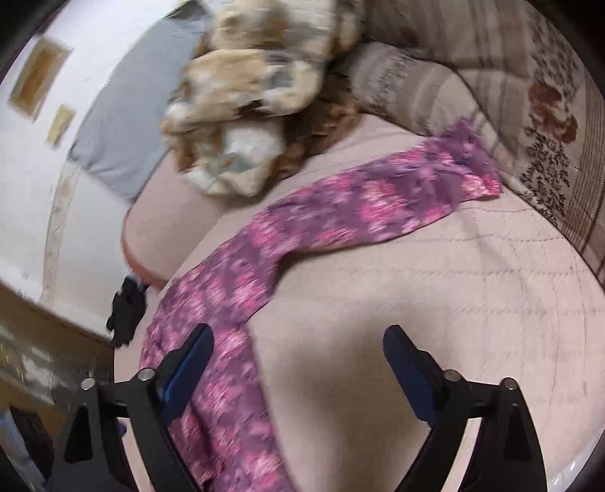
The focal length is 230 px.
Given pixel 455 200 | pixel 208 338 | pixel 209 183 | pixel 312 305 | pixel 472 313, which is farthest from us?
pixel 209 183

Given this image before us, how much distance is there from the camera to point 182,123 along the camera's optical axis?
347 millimetres

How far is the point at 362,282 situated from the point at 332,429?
0.145 metres

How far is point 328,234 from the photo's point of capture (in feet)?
0.820

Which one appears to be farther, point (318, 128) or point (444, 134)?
point (318, 128)

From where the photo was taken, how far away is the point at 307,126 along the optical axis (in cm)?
35.5

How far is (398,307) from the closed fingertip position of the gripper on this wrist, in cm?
10.3

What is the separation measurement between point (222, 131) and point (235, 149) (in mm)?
45

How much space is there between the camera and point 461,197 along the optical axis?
0.180m

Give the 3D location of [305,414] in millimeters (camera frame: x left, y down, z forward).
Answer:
(-7, 151, 192)

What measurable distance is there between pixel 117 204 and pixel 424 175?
100.4cm

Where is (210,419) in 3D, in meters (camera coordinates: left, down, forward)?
(0.130, 0.235, 0.266)

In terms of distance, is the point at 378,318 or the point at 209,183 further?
the point at 209,183

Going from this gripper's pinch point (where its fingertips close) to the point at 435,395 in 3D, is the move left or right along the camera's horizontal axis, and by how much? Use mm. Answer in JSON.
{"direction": "right", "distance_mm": 44}

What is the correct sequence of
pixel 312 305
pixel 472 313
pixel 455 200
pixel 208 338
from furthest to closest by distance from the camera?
pixel 312 305, pixel 455 200, pixel 472 313, pixel 208 338

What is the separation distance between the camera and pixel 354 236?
0.785 ft

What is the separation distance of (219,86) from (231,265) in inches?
11.27

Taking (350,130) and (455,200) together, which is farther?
(350,130)

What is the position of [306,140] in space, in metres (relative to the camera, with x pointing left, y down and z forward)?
(-0.014, -0.204, 0.361)

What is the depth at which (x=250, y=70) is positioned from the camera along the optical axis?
247mm

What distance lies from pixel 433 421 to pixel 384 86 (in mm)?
397

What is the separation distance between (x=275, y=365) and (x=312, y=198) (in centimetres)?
22.0

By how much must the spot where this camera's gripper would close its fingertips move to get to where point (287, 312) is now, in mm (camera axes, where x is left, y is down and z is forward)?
(14, 25, 143)

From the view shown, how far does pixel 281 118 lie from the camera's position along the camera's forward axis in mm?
348

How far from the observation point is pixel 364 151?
0.983 feet

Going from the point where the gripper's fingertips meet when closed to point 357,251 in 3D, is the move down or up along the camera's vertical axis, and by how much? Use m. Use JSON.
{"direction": "up", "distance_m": 0.046}

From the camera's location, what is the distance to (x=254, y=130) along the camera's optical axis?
338 millimetres
